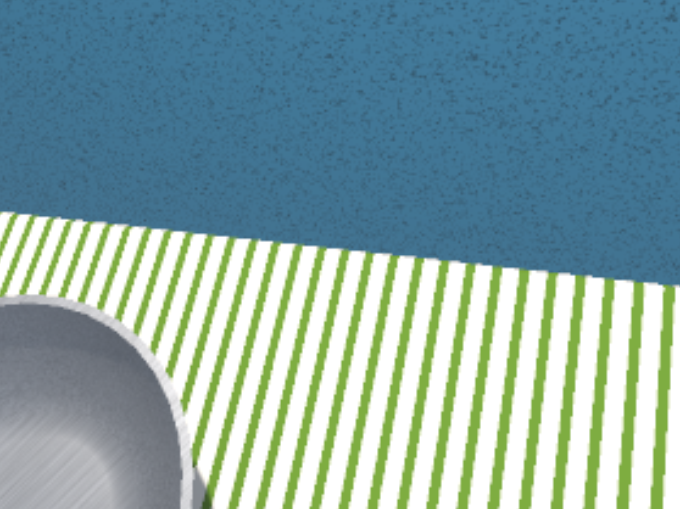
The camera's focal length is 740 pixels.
Tell me the distance between the surface at <45, 480> and the surface at <537, 364>.
Answer: 15.5 cm.
How much farther than the surface at <45, 480> is the surface at <581, 200> from the camera?
Answer: 43.5 cm.
Report the depth value at the surface at <120, 478>.
Answer: 21.9 cm.
Distance from camera: which is greater, the surface at <283, 215> or the surface at <569, 93>?
Answer: The surface at <283, 215>.
Would you say the surface at <634, 159> lies more than 140 cm from where the camera is?
Answer: No.
Give me the direct distance from the surface at <569, 93> to the surface at <120, 478>.
Answer: 43.1 cm.
